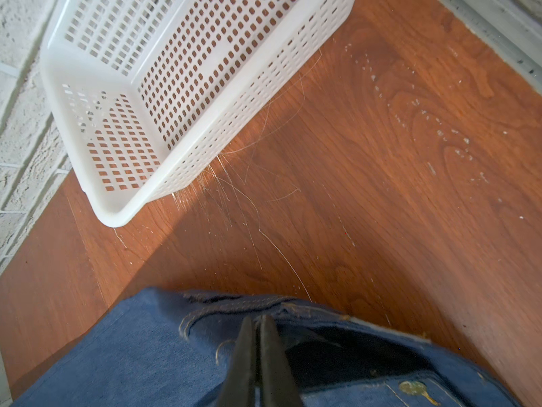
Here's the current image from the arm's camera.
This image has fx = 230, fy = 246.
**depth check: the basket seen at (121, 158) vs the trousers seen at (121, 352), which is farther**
The trousers

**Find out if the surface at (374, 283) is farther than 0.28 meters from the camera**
No

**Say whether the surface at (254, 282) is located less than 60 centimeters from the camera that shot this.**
Yes

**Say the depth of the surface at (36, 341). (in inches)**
20.0 inches

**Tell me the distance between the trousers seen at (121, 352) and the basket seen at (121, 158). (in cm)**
26.8 centimeters

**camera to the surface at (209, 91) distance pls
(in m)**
0.286 meters

